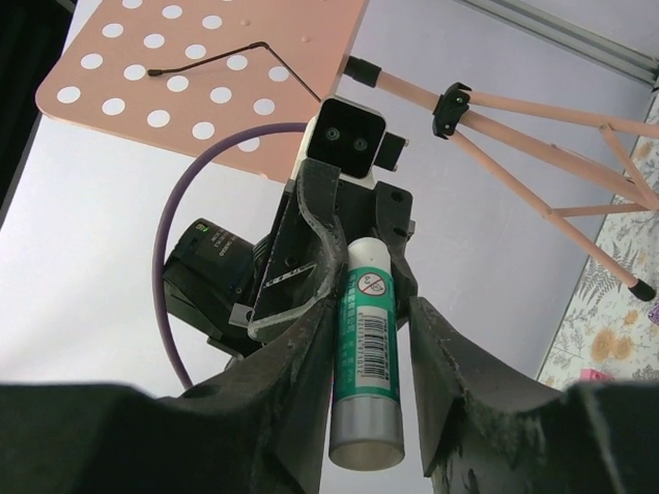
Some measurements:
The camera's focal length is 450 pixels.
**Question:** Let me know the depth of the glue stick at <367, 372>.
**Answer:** 12.1 centimetres

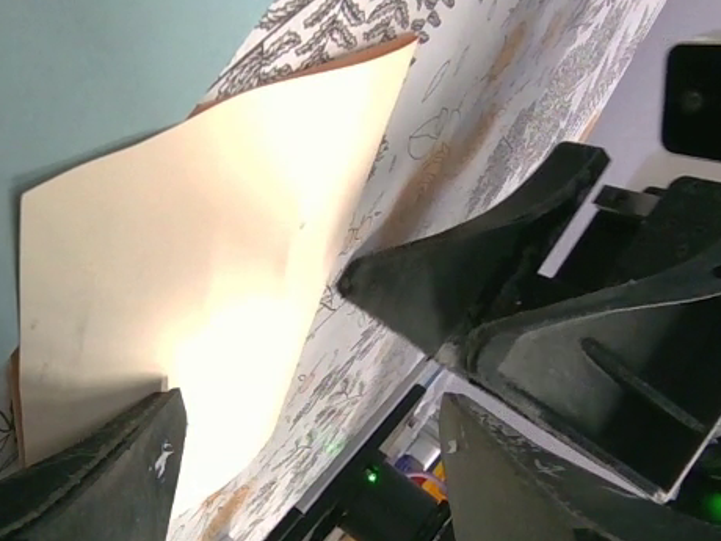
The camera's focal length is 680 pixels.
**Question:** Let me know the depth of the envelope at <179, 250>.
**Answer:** 11.8 centimetres

